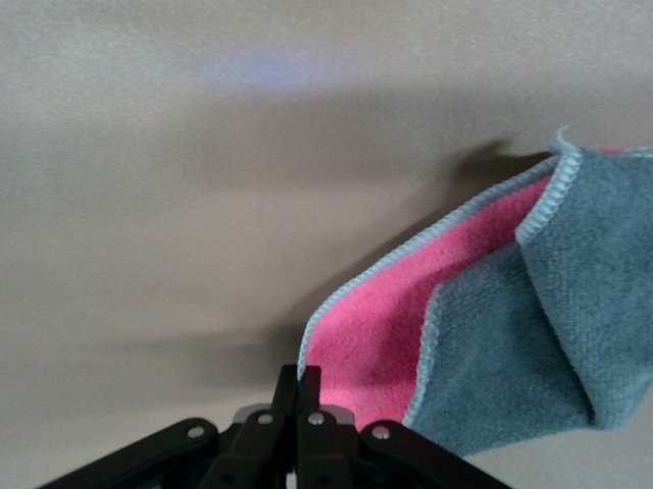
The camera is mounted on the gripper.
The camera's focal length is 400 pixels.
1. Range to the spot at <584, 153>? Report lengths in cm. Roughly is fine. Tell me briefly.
Roughly 12 centimeters.
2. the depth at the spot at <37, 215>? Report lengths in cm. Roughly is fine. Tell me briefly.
Close to 14 centimeters.
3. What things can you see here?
A pink and blue-grey cloth, a black gripper and a plain pale surface.
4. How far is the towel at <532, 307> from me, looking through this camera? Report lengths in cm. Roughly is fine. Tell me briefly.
It's 15 centimeters away.
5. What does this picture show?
It shows a black gripper at the edge of a folded two-tone cloth on a light-coloured surface.
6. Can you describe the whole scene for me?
A folded cloth, pink on one side and blue-grey on the other, lies on a plain pale surface at the right of the view. The closed black jaws of a gripper reach in from the bottom, right by the cloth's pink part. Soft shadows fall across the otherwise empty surface.
